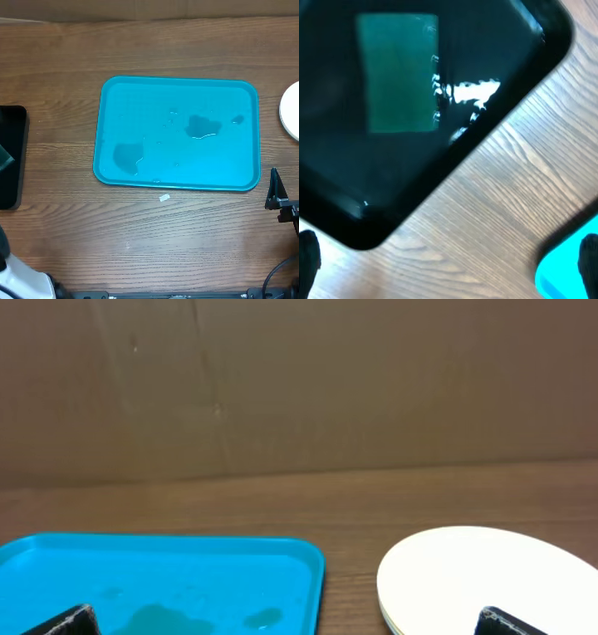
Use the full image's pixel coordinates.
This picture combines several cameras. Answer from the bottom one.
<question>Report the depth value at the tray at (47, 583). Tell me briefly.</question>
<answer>419 mm or so.</answer>
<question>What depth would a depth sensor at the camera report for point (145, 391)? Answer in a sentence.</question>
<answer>The depth is 601 mm.</answer>
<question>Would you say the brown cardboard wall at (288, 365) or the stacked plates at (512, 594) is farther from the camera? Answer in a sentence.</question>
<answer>The more distant is the brown cardboard wall.</answer>
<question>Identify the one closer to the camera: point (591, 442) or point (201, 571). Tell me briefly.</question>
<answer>Point (201, 571).</answer>
